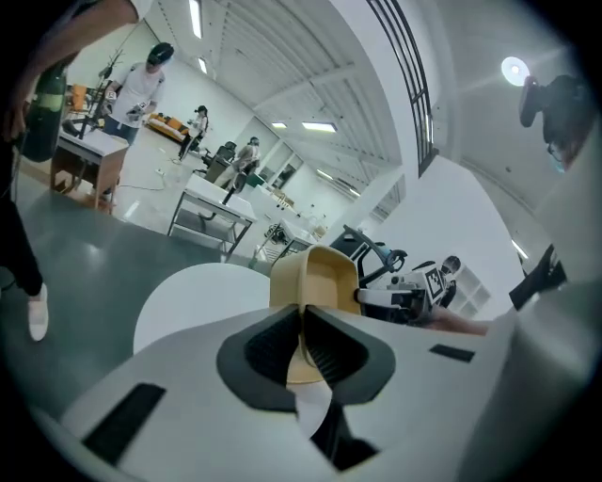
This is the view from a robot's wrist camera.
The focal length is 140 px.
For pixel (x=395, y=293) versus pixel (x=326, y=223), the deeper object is pixel (x=326, y=223).
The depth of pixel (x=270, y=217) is 4.3 metres.
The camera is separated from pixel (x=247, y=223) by 1.3 metres.
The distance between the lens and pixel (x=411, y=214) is 2.3 metres.
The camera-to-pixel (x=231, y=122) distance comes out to 4.0 metres.
